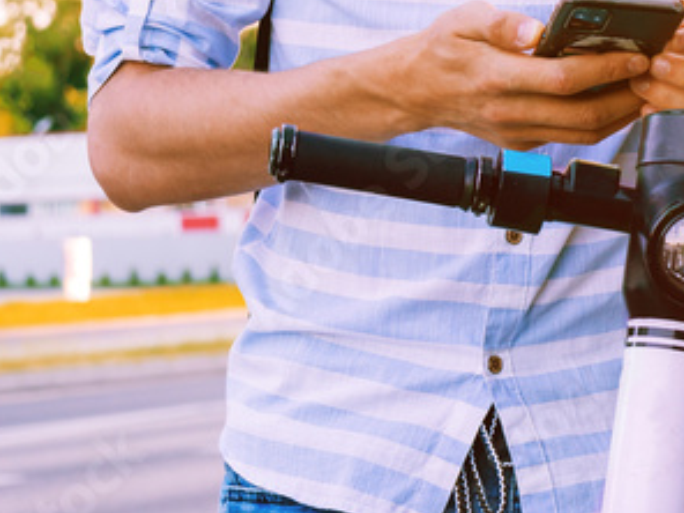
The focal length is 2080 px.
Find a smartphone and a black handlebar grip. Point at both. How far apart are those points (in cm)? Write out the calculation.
Smartphone: at (611, 21), depth ~ 136.6 cm
Black handlebar grip: at (373, 167), depth ~ 125.5 cm
Gap in the image plane ~ 18.2 cm
Depth gap = 136.6 - 125.5 = 11.1 cm
Distance = sqrt(gap in the image plane**2 + depth gap**2) = sqrt(18.2**2 + 11.1**2) = 21.3 cm
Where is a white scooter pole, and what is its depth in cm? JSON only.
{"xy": [655, 454], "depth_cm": 124.2}
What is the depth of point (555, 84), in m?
1.43
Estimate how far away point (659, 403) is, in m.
1.25
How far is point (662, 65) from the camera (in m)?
1.43
